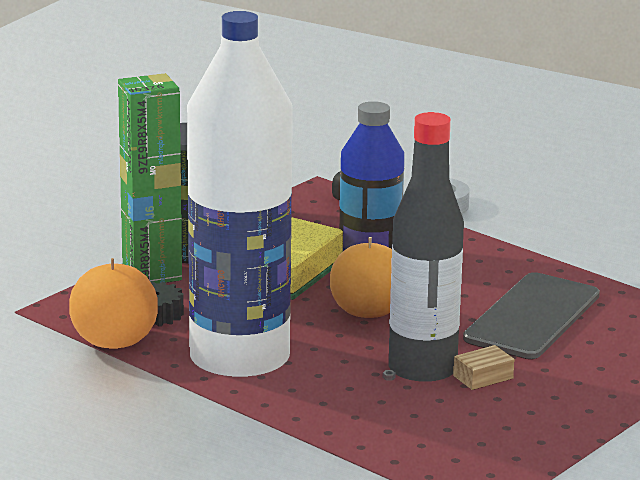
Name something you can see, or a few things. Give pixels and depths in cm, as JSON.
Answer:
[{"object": "block", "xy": [483, 367], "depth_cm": 186.1}]

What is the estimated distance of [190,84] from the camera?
2.523m

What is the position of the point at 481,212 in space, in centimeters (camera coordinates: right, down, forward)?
(16.3, -2.8, 220.8)

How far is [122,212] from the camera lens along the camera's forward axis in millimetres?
2039

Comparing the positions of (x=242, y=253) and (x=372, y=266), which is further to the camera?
(x=372, y=266)

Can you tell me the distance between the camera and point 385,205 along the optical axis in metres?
2.056

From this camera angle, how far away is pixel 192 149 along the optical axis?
181.8 centimetres

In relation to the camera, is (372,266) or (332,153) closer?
(372,266)

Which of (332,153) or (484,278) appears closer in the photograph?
(484,278)

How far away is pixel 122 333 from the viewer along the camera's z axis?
74.49 inches

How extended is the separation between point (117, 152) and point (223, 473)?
67.4 centimetres

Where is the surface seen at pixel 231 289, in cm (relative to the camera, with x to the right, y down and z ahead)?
(-7.5, 4.2, 184.7)

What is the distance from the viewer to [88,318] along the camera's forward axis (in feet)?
6.196

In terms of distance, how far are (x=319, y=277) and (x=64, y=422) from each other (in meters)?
0.344

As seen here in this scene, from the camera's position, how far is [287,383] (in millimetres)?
1872

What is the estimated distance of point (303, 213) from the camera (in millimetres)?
2195

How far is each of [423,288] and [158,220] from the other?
300 mm

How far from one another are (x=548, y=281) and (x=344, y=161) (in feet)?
0.727
